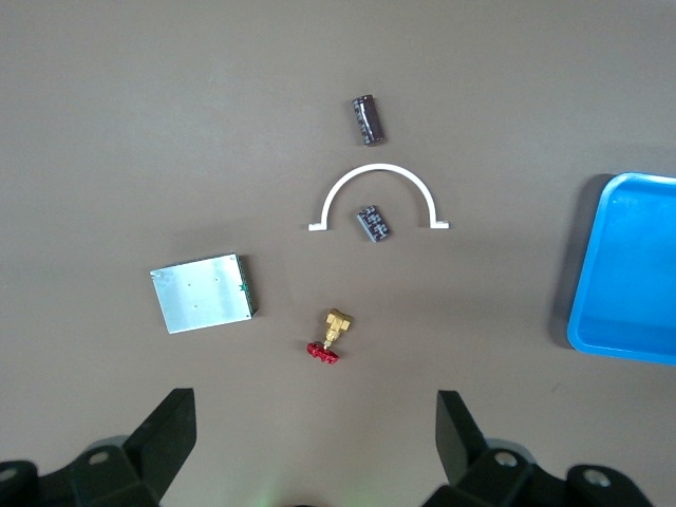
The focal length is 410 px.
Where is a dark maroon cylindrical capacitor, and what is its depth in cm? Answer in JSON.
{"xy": [364, 105], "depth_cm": 54.8}
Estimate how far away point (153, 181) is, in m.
0.601
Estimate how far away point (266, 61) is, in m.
0.564
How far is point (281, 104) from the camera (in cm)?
57.5
